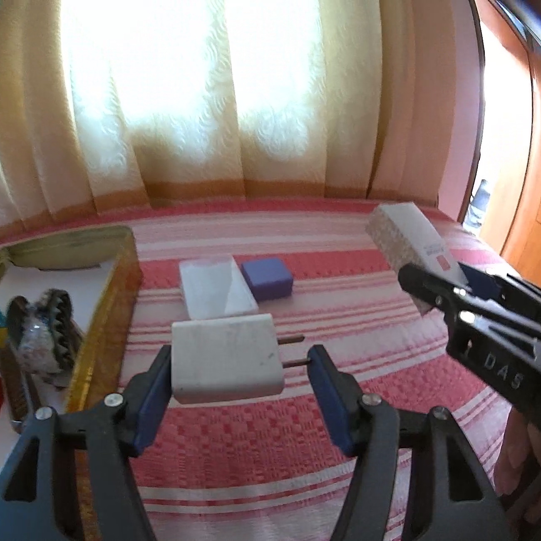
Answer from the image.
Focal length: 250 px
Width-wise, the purple box comes in at 4.0 cm.
From the viewpoint of this photo, the purple box is 21.7 cm away.
